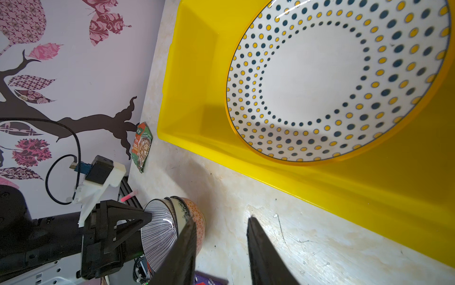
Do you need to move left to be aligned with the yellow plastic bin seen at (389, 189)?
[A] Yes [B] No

[B] No

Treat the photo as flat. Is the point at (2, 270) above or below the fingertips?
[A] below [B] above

[A] below

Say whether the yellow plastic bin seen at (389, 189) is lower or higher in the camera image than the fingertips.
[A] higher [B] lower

[A] higher

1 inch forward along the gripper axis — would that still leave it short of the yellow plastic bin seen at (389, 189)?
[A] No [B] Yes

[B] Yes

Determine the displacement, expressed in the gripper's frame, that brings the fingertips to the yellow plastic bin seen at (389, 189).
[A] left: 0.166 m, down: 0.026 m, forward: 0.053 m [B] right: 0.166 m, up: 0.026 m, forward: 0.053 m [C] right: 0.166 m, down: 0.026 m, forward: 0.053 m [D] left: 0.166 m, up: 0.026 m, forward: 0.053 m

[C] right: 0.166 m, down: 0.026 m, forward: 0.053 m

